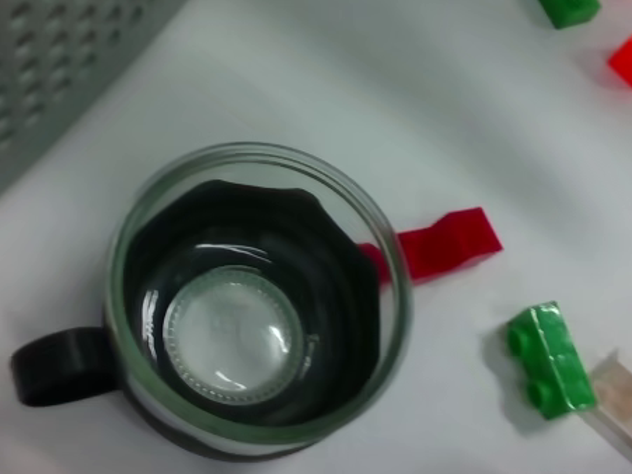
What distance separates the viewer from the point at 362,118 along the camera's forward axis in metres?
0.284

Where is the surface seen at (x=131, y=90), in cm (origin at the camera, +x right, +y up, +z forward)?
(-5.8, 4.6, 26.6)

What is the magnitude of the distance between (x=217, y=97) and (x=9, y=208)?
0.075 metres

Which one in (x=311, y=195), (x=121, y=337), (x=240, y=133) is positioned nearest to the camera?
(x=121, y=337)

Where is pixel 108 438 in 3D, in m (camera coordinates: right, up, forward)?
(-0.055, -0.053, 0.226)

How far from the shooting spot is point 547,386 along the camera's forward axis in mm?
254

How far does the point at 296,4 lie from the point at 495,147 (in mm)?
85

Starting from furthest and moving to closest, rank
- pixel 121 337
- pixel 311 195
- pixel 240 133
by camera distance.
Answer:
1. pixel 240 133
2. pixel 311 195
3. pixel 121 337

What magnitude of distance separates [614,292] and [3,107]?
194mm

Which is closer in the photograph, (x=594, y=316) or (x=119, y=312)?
(x=119, y=312)

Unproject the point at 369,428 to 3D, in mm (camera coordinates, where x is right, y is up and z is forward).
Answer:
(15, -54, 244)

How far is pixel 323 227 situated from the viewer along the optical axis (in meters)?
0.240

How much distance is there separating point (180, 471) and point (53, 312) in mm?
55

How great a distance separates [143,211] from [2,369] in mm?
58

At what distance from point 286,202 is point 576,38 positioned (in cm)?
14.9

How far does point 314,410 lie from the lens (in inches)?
9.10

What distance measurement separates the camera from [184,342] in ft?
0.780

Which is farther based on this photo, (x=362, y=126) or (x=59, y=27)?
(x=362, y=126)

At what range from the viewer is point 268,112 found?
0.905 feet

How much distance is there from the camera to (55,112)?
0.755 ft

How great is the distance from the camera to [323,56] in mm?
290

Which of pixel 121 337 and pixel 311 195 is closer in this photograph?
pixel 121 337

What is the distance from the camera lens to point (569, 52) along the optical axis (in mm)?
318
